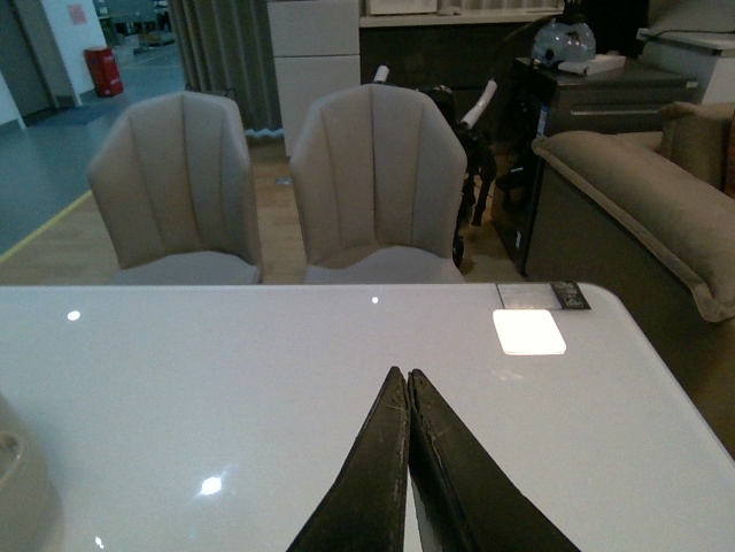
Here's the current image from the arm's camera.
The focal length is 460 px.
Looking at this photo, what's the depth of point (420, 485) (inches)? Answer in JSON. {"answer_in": 3.2}
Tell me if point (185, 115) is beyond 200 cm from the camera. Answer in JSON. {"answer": false}
